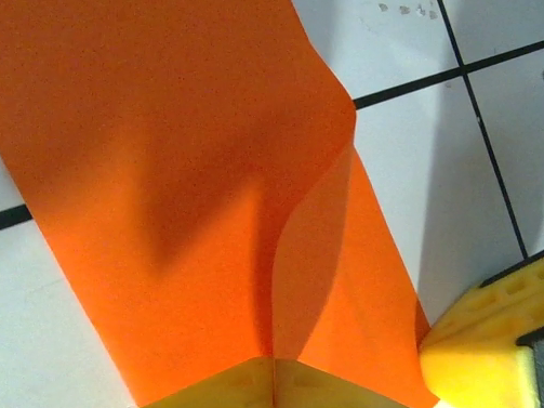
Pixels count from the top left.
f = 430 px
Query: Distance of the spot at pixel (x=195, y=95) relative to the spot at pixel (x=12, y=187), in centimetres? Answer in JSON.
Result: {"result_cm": 5.2}
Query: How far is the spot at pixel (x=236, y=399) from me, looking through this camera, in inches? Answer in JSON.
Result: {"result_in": 2.8}
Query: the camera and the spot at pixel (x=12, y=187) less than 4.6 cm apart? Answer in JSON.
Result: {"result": false}
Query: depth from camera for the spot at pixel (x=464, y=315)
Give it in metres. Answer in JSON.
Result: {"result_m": 0.149}
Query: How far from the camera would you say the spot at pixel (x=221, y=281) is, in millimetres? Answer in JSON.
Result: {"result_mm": 115}
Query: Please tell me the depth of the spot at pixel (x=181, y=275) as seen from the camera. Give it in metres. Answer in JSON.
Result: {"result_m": 0.109}
